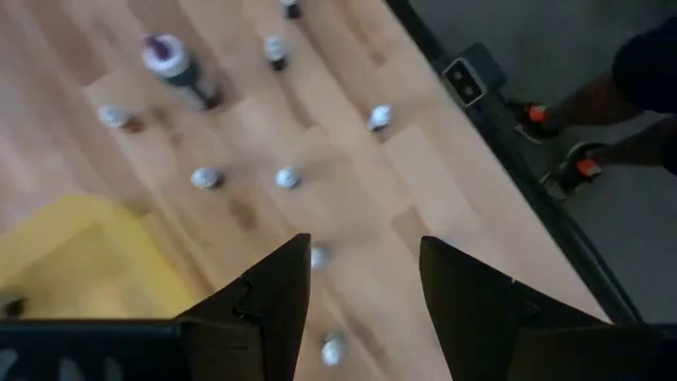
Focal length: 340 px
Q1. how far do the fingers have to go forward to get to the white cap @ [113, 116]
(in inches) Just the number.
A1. 8.6

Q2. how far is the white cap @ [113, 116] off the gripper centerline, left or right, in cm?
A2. 21.9 to the left

